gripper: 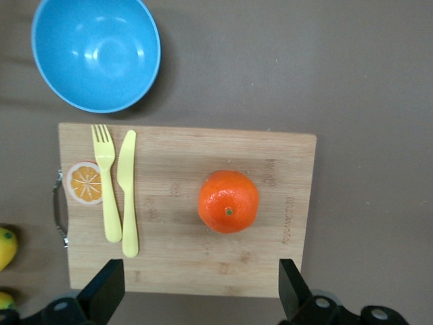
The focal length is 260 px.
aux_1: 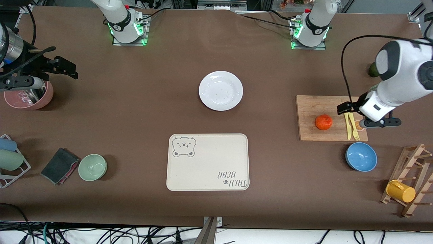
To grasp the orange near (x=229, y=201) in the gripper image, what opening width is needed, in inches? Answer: 2.8 inches.
